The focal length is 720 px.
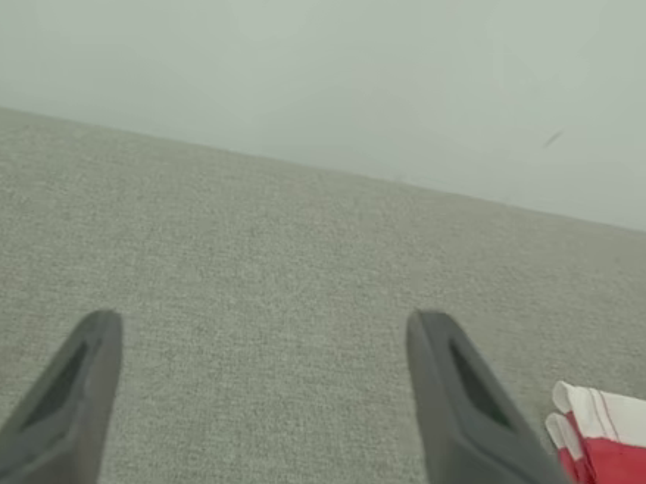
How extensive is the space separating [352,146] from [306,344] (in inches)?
13.97

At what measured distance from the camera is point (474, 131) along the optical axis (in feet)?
2.018

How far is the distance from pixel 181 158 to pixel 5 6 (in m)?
0.231

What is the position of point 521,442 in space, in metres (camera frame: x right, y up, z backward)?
(0.021, -0.022, -0.080)

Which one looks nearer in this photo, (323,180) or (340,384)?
(340,384)

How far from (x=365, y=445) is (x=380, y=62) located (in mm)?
394

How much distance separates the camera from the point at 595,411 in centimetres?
27.1

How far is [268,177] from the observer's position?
0.402m

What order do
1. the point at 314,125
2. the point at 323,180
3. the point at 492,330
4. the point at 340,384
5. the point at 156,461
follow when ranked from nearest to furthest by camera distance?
1. the point at 156,461
2. the point at 340,384
3. the point at 492,330
4. the point at 323,180
5. the point at 314,125

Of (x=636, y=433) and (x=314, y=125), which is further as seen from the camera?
(x=314, y=125)

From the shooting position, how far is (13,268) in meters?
0.268

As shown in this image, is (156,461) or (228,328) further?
(228,328)

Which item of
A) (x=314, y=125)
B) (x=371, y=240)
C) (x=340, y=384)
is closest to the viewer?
(x=340, y=384)

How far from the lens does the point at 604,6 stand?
0.573 meters

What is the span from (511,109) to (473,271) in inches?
11.30

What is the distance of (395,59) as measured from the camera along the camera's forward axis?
57.5 centimetres

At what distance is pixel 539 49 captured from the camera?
0.585 meters

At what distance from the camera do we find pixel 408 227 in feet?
1.281

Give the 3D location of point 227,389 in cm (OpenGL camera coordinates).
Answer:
(-3.3, -5.1, -24.6)

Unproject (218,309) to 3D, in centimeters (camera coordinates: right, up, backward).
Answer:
(-4.1, -2.7, -28.0)

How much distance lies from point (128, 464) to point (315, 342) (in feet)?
0.303

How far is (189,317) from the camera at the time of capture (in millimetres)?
270

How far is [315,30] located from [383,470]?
0.397 meters
